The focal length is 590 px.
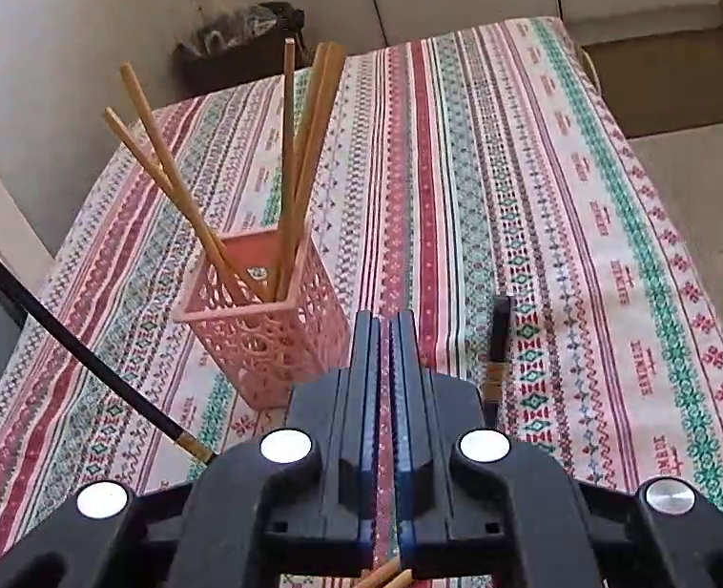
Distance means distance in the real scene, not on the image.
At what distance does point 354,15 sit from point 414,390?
1.25 meters

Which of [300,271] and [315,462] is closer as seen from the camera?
[315,462]

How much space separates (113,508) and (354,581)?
264 millimetres

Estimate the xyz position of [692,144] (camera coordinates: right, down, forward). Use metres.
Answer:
(0.584, -0.243, 0.894)

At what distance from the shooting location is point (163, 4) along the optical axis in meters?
1.05

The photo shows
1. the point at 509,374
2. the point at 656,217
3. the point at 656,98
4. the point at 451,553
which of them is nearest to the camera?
the point at 451,553

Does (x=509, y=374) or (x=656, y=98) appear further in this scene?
(x=656, y=98)

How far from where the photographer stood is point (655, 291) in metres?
0.36

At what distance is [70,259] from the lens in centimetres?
58.9

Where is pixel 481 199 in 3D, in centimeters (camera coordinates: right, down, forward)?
(10.2, -7.9, 48.9)

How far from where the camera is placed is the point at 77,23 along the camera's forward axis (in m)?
0.80

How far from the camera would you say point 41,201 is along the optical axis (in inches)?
28.82

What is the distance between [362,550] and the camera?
0.07 meters

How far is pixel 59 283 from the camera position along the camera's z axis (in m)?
0.56

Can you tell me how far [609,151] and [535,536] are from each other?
1.587 ft

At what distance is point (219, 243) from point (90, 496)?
0.32m

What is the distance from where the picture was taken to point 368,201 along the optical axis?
528mm

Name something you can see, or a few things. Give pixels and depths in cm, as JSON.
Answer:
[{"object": "pink basket", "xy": [267, 321], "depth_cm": 33.1}]
